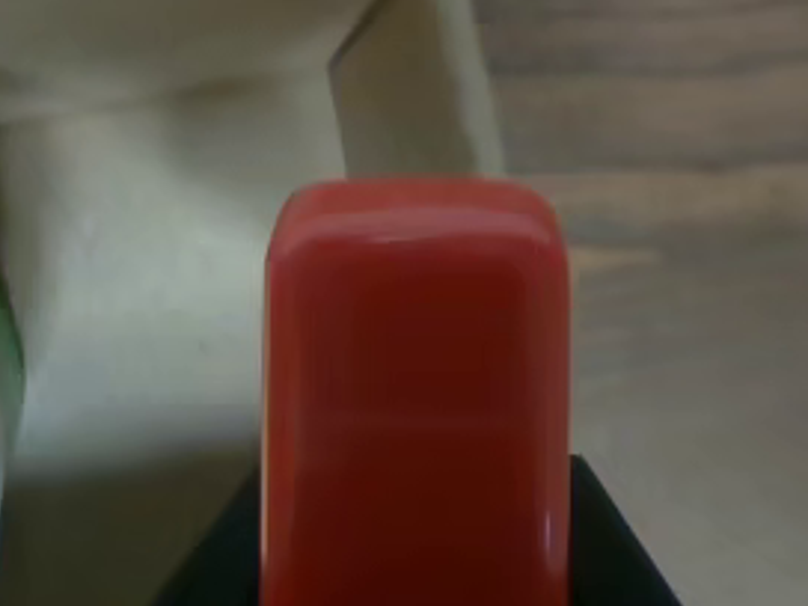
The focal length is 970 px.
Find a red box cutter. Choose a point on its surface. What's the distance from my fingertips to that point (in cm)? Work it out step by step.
Where the fingertips would meet: pixel (388, 522), depth ≈ 9.5 cm
Red box cutter: pixel (411, 580), depth ≈ 6.6 cm
Forward = object depth − fingertip depth = 6.6 − 9.5 = -2.9 cm
Right of the fingertips ≈ 0.2 cm
Down from the fingertips ≈ -0.6 cm
Distance = √(forward² + right² + down²) = √((-2.9)² + 0.2² + (-0.6)²) = 3.0 cm
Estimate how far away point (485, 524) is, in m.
0.066
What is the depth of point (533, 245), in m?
0.067
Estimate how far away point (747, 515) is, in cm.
25.3
